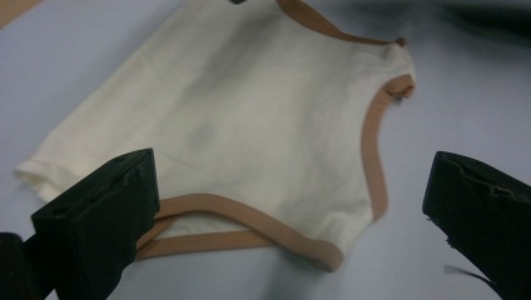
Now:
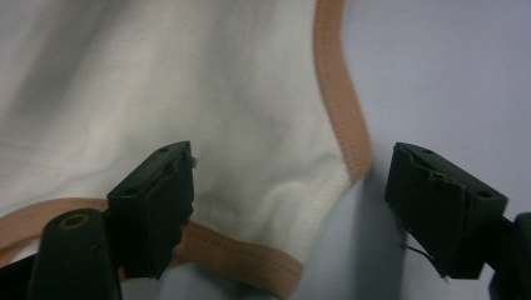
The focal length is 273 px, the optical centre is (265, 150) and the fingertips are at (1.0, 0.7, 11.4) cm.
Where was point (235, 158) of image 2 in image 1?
[311, 191]
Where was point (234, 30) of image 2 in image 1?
[318, 121]
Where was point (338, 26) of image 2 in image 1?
[377, 131]
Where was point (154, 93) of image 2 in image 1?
[265, 146]
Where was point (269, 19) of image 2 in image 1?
[339, 119]
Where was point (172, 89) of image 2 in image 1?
[276, 146]
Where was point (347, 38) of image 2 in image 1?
[380, 138]
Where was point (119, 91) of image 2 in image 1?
[244, 140]
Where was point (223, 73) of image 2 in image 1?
[309, 143]
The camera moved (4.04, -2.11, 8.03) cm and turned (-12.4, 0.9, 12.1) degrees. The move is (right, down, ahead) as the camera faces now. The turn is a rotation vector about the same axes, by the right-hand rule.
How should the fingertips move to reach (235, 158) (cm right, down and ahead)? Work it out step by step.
In image 1: (311, 191)
Lens distortion: small
Without the rotation = (311, 191) rotated by (12.4, -0.9, -12.1) degrees = (308, 122)
Disparity in x = 308 − 235 = 73 px
Pixels from centre = 308 − 265 = 43 px
Depth = (focal length × move right − pixels from centre × move ahead) / disparity = (273 × 4.04 − 43 × 8.03) / 73 = (1102.92 − 345.29) / 73 = 757.63 / 73 = 10.4 cm
Right of the camera = (x − centre x) × depth / focal length = (235 − 265) × 10.4 / 273 = -1.1 cm
Down from the camera = (y − centre y) × depth / focal length = (158 − 150) × 10.4 / 273 = 0.3 cm
Offset = (right, down, depth) − fingertips = (-1.1, 0.3, 10.4) − (1.0, 0.7, 11.4) = (-2.1, -0.4, -1.0) cm
Between the fingers? maybe
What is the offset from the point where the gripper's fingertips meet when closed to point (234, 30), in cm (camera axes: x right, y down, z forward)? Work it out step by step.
In image 1: (318, 121)
Lens distortion: small
Without the rotation = (318, 121) rotated by (12.4, -0.9, -12.1) degrees = (302, 49)
Disparity in x = 302 − 234 = 68 px
Pixels from centre = 302 − 265 = 37 px
Depth = (focal length × move right − pixels from centre × move ahead) / disparity = (273 × 4.04 − 37 × 8.03) / 68 = (1102.92 − 297.11) / 68 = 805.81 / 68 = 11.9 cm
Right of the camera = (x − centre x) × depth / focal length = (234 − 265) × 11.9 / 273 = -1.4 cm
Down from the camera = (y − centre y) × depth / focal length = (30 − 150) × 11.9 / 273 = -5.2 cm
Offset = (right, down, depth) − fingertips = (-1.4, -5.2, 11.9) − (1.0, 0.7, 11.4) = (-2.4, -5.9, 0.5) cm
Between the fingers? no
